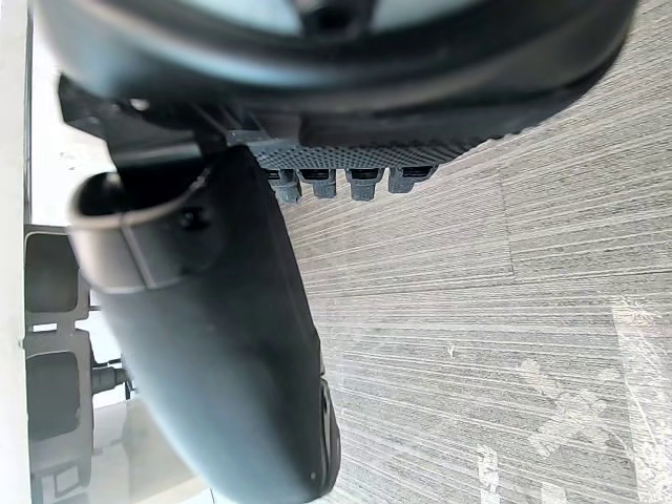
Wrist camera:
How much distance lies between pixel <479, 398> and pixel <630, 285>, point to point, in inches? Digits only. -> 13.8
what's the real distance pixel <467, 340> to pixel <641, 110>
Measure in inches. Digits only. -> 19.3
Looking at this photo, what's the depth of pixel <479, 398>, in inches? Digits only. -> 26.4
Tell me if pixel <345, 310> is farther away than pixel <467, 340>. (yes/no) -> Yes
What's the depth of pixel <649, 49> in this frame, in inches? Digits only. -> 17.8
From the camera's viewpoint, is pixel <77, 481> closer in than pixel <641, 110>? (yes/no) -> No
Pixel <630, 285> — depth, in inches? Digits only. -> 19.2
